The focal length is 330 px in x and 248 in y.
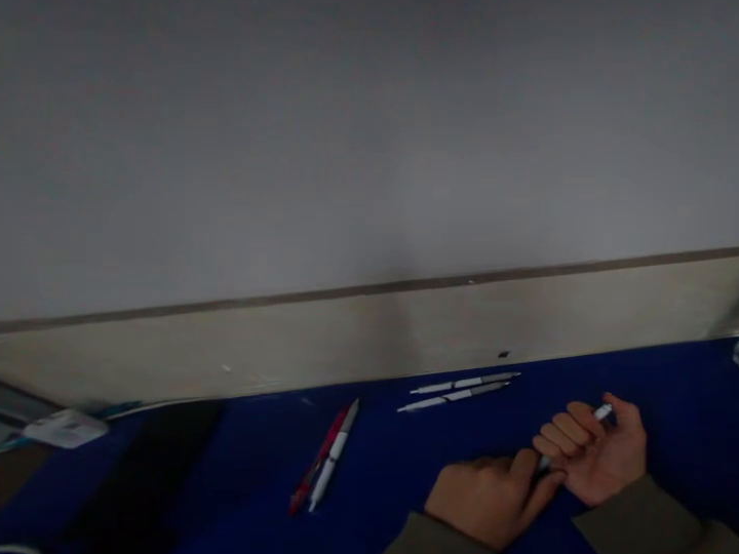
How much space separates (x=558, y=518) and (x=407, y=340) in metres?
0.27

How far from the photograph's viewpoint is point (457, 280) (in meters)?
0.33

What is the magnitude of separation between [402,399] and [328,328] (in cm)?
15.0

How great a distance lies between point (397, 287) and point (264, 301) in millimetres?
135

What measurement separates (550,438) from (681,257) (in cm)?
27.6

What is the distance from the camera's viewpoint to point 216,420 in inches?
17.63

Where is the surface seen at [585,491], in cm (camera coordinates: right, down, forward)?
(17.6, 23.8, 21.8)

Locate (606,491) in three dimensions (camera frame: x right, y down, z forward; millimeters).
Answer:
(190, 234, 210)

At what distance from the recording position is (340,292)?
35.7cm

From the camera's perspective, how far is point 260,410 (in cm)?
44.3

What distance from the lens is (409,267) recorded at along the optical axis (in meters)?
0.33

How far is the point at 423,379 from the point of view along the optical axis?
0.42 m

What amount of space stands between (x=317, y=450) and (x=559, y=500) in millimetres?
254

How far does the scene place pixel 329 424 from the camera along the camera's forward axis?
389 millimetres

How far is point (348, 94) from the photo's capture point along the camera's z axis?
33.7 centimetres

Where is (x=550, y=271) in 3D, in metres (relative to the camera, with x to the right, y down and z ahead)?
(0.178, -0.010, 0.306)

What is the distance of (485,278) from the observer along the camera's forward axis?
32.4 centimetres

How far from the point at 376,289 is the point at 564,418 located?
0.820 ft
